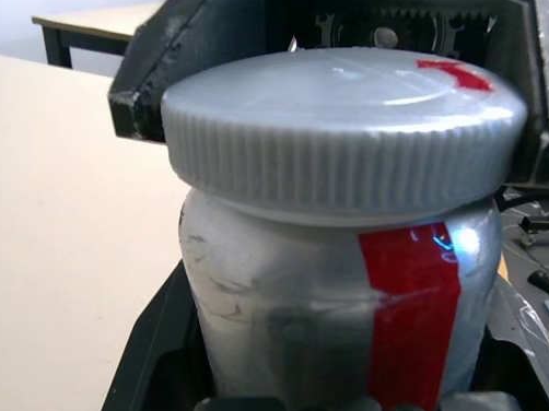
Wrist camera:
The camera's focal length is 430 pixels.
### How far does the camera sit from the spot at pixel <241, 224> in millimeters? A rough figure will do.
68

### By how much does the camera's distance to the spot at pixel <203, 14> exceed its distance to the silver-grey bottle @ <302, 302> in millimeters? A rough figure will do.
30

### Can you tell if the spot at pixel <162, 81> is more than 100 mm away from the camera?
No.

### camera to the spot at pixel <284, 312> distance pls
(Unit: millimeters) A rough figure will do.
66

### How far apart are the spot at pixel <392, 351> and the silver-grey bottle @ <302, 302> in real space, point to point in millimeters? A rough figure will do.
16

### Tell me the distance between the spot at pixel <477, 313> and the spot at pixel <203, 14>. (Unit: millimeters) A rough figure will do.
80

